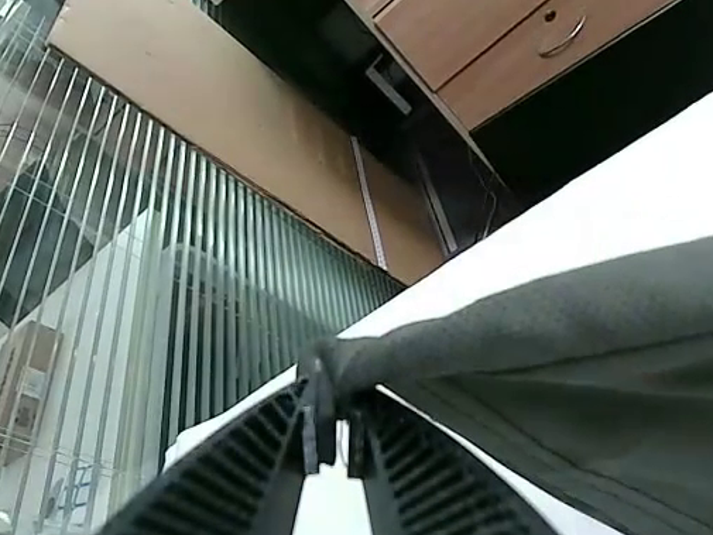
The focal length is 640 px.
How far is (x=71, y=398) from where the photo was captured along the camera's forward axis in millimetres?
662

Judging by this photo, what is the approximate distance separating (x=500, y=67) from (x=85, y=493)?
102.7 cm

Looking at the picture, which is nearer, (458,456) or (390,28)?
(458,456)

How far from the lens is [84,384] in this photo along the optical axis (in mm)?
679

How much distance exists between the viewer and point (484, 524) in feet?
0.28

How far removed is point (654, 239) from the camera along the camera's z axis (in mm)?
426

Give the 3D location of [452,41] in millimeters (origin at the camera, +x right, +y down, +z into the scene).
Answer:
(180, -424, 1220)

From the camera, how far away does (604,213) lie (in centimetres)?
45.7

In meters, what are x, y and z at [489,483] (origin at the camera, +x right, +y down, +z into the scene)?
(0.020, 0.032, 0.095)

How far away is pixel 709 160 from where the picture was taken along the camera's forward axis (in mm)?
430

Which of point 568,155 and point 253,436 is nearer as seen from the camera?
point 253,436

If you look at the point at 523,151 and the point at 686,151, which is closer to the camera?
the point at 686,151

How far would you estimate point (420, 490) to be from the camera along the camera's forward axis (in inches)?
3.71

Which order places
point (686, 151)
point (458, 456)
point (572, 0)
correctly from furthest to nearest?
point (572, 0) → point (686, 151) → point (458, 456)

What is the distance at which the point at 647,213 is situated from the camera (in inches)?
17.26

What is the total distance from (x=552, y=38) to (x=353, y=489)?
102.0cm

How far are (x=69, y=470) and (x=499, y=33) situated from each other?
40.31 inches

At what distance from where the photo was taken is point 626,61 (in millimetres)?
1120

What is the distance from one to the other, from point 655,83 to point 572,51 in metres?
0.17

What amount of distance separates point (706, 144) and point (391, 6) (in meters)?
0.84

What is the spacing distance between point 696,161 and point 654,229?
0.06 metres

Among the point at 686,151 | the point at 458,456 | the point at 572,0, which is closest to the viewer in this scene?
the point at 458,456

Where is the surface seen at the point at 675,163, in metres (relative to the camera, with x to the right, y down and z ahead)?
(0.218, -0.071, 0.443)
